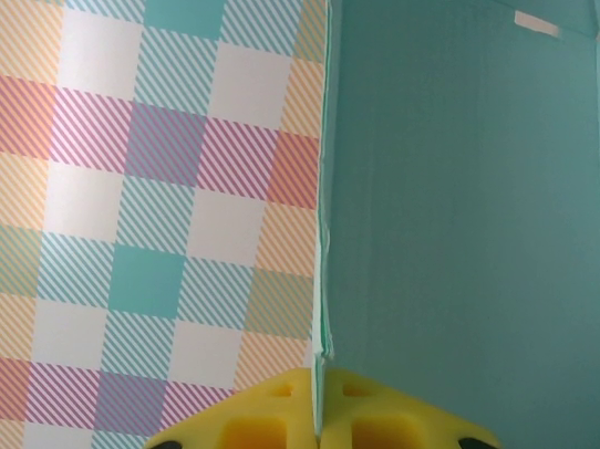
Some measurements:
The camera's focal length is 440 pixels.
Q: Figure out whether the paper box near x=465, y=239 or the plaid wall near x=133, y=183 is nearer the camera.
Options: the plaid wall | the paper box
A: the paper box
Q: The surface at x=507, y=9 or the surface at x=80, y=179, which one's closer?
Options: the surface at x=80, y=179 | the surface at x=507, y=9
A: the surface at x=507, y=9
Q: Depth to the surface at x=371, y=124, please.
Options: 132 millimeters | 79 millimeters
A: 132 millimeters
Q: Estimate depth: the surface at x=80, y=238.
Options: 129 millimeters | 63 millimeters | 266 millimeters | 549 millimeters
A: 549 millimeters
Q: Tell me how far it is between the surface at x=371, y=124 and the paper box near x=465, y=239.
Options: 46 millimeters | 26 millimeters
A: 46 millimeters
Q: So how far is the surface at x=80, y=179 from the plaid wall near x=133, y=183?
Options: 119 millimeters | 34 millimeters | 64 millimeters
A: 64 millimeters
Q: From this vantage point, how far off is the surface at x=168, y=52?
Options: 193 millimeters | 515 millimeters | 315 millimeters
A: 515 millimeters
